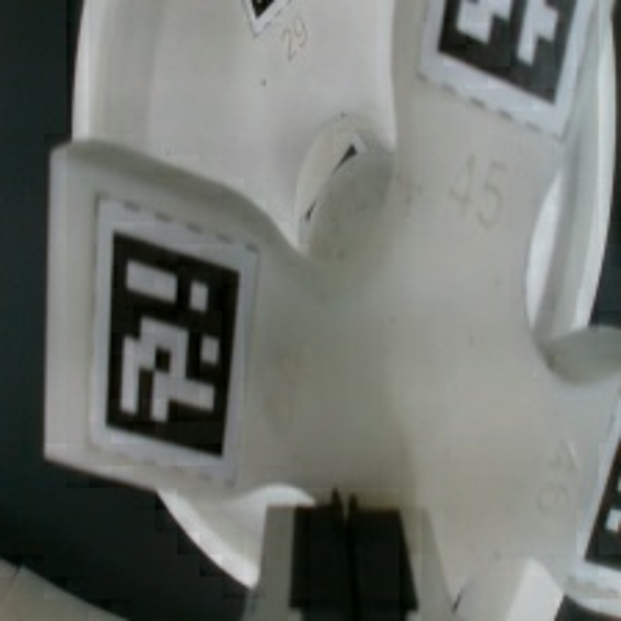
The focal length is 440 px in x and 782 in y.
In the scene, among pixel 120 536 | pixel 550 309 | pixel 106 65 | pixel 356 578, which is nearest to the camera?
pixel 356 578

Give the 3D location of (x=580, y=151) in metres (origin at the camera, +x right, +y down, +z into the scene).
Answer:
(0.103, -0.034, 0.170)

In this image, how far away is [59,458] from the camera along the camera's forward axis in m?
0.081

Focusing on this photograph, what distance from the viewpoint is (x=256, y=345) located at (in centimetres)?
7.8

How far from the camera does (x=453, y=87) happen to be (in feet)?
0.230

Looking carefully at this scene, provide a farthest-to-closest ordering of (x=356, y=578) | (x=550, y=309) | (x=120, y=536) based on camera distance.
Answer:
(x=120, y=536) > (x=550, y=309) > (x=356, y=578)

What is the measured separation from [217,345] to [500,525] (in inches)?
2.24

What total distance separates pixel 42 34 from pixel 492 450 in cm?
17.2

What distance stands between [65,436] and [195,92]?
10.5 centimetres

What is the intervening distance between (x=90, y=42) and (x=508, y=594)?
8.07 inches

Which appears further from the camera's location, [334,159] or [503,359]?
[334,159]

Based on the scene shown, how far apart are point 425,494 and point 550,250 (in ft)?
0.435

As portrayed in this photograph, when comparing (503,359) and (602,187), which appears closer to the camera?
(503,359)

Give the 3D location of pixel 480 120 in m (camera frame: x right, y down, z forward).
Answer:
(0.027, -0.017, 0.071)

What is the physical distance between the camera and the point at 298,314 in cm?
7.7

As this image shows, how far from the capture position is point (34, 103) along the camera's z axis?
167 millimetres

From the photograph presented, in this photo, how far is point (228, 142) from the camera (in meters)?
0.172

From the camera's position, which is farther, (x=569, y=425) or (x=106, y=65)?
(x=106, y=65)

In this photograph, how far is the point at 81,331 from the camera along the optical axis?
0.250 ft

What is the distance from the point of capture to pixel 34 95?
0.167 m

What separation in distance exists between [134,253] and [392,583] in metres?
0.051

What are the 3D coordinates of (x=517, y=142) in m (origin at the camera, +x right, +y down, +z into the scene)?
(0.033, -0.015, 0.072)

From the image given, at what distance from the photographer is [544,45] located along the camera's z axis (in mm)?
69
